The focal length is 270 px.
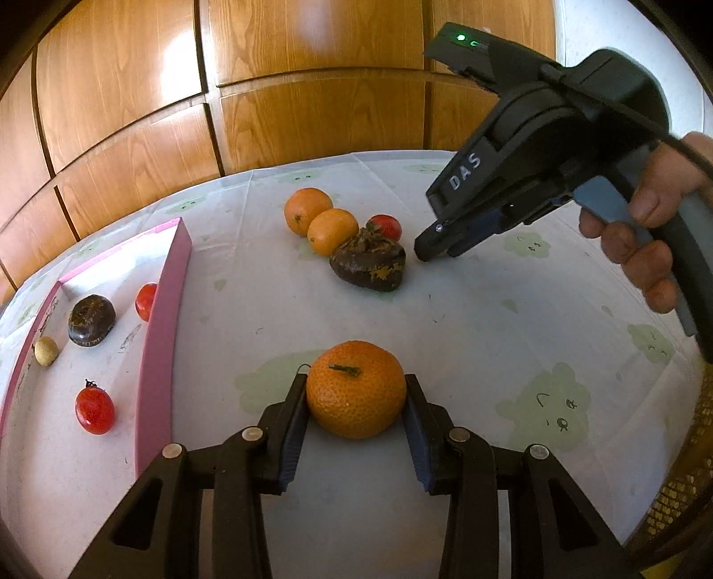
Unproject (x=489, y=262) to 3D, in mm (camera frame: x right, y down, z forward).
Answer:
(108, -37, 199)

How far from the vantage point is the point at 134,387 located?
0.388 feet

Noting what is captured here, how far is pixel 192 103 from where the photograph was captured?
29.7 centimetres

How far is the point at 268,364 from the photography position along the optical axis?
0.138 m

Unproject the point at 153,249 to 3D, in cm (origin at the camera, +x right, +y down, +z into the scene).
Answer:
(-19.7, -5.9, 21.0)

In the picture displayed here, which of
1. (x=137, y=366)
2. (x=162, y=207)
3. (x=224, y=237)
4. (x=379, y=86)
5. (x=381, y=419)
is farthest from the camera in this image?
(x=379, y=86)

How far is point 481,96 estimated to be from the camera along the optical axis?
1.305 feet

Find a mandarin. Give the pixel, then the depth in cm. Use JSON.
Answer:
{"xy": [357, 389], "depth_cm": 9.4}

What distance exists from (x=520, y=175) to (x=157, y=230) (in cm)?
28.3

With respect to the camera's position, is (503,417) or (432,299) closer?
(503,417)

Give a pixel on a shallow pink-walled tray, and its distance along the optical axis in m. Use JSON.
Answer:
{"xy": [161, 339], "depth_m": 0.125}

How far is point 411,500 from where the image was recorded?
0.088m

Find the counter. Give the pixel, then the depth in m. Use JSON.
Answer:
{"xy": [468, 321], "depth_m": 0.156}

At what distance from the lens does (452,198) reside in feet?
0.361

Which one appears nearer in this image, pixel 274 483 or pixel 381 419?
pixel 274 483

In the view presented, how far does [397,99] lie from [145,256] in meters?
0.474

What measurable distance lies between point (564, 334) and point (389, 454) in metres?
0.139

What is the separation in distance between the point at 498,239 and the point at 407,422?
20.4 centimetres

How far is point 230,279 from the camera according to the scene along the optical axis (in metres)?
0.191

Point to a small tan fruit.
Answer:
(46,351)

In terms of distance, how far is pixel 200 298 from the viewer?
17.6 cm
